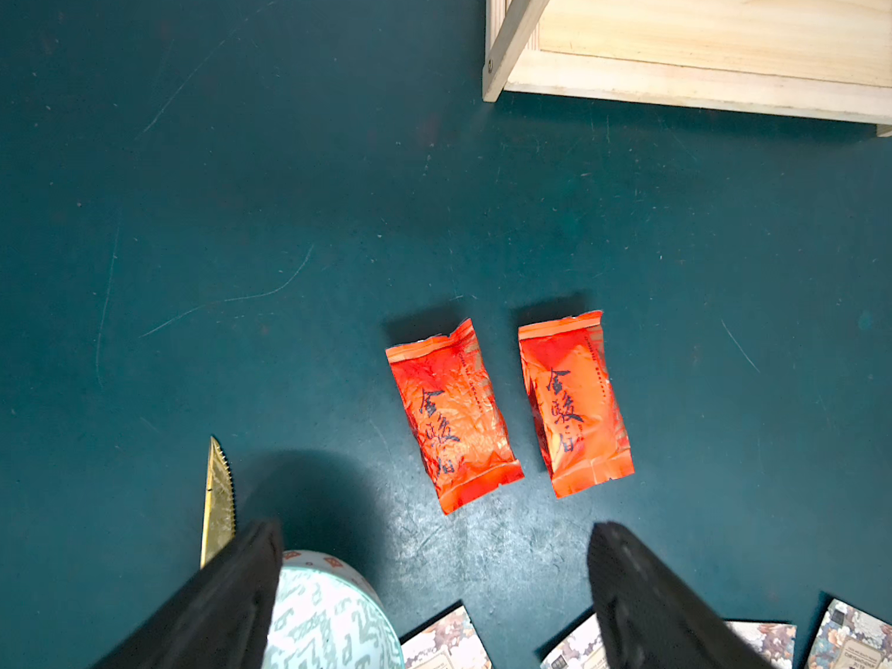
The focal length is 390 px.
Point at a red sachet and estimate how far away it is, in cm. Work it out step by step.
Location: (440, 374)
Endpoints: (428, 339), (482, 495)
Apparent span = sqrt((482 - 428)**2 + (495 - 339)**2) = 165 px
Physical span ~ 9.3 cm
Distance = focal length * physical span / apparent span = 390 * 9.3 / 165 = 22.0 cm
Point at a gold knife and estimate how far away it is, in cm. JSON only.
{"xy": [221, 491], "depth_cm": 23.4}
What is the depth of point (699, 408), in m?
0.274
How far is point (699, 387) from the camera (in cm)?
27.4
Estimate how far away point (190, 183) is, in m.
0.231
